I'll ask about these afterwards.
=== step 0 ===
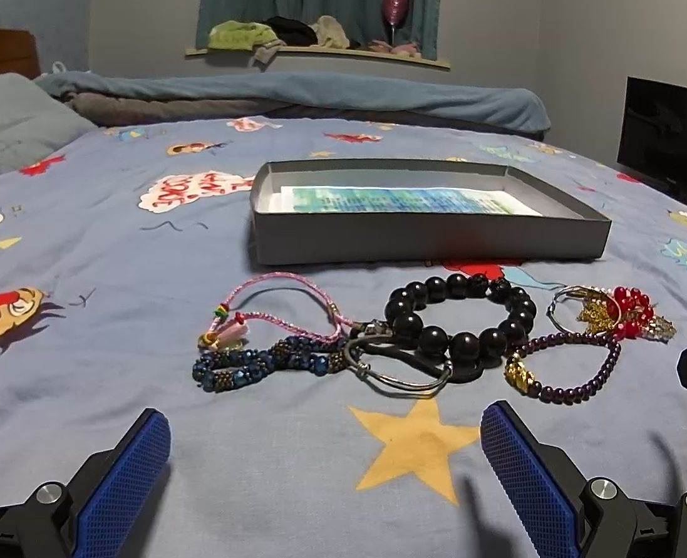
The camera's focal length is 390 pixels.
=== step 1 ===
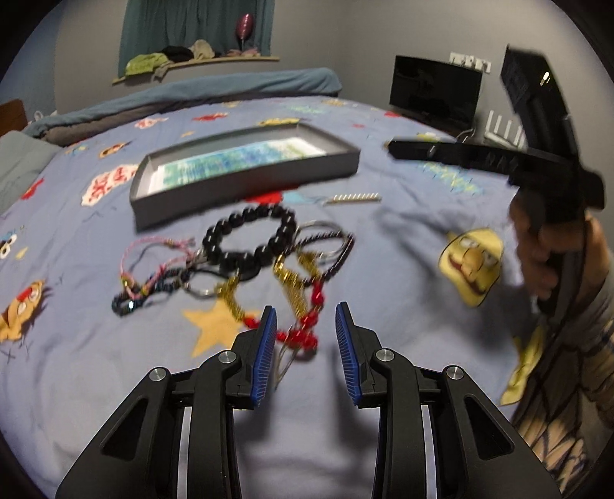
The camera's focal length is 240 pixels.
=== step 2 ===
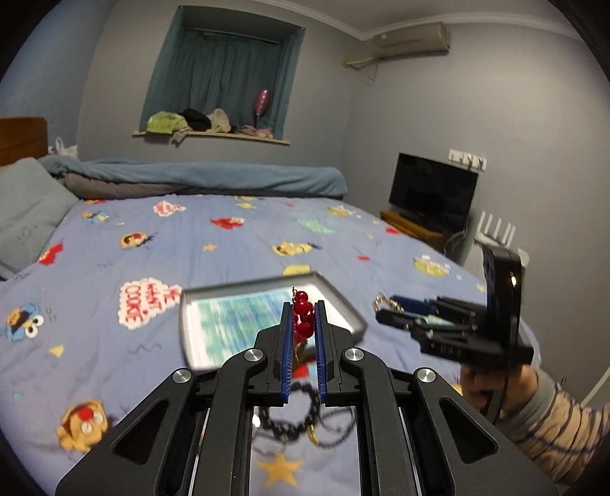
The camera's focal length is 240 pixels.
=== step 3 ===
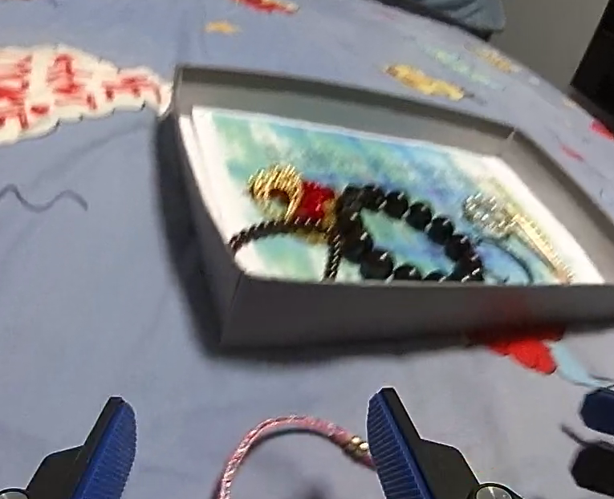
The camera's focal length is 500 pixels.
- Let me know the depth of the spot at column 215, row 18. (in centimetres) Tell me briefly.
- It's roughly 52.3cm from the lens.
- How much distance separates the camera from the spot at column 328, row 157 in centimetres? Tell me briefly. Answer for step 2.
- It's about 262.6cm away.
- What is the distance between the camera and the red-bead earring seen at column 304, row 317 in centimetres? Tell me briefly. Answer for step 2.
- It's 12.7cm away.
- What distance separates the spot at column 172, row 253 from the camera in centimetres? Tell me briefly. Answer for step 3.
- 20.0cm, roughly.
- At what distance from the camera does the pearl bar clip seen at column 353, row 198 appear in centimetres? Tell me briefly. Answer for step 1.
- I'd say 25.6cm.
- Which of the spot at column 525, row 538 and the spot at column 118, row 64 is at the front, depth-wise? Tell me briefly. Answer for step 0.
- Pretty sure it's the spot at column 525, row 538.
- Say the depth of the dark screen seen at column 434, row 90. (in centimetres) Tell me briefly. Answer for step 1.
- Its depth is about 113.2cm.
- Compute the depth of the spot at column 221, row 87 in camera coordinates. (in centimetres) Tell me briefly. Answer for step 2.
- That's 219.4cm.
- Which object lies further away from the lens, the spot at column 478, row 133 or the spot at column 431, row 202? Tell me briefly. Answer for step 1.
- It would be the spot at column 478, row 133.
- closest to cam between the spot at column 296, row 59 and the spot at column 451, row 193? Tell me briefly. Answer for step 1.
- Going with the spot at column 451, row 193.
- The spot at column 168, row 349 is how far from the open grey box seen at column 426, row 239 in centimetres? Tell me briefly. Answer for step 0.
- About 17.5cm, straight-line.
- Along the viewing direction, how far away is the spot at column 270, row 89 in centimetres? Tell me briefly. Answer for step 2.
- The camera is 231.7cm from the spot at column 270, row 89.
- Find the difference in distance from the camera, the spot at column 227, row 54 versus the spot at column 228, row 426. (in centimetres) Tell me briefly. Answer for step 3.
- Roughly 28.3cm farther from the camera.
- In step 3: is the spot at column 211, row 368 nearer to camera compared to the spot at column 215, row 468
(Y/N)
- N
